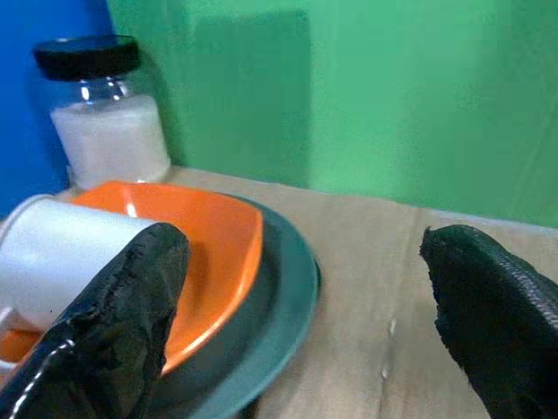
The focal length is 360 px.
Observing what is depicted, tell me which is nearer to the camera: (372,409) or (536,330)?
(536,330)

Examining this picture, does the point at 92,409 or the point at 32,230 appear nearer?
the point at 92,409

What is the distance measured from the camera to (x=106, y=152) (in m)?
0.362

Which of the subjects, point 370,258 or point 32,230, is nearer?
point 32,230

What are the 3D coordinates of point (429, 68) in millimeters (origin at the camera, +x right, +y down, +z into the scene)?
(123, -115, 291)

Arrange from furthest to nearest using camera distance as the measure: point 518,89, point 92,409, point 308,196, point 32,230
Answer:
point 308,196 > point 518,89 > point 32,230 > point 92,409

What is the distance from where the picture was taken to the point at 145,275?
0.073 meters

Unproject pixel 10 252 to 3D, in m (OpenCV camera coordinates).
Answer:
(-0.138, 0.022, 0.186)

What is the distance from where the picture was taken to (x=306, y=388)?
8.25 inches

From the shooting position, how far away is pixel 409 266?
28.7cm

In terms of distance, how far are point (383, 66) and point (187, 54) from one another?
200 mm

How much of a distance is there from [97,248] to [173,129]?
0.273m

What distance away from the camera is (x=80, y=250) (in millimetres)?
185

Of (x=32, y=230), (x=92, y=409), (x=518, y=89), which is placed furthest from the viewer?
(x=518, y=89)

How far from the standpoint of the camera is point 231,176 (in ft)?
1.418

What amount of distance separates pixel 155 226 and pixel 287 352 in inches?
5.23

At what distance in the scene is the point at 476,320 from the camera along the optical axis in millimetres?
74

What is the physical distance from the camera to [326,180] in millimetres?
386

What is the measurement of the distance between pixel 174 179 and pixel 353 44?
0.803 feet

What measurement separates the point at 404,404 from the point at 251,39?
1.040ft

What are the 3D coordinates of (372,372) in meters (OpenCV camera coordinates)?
(0.056, 0.098, 0.214)

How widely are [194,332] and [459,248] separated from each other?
0.138 meters

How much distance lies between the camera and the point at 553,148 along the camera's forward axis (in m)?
0.285
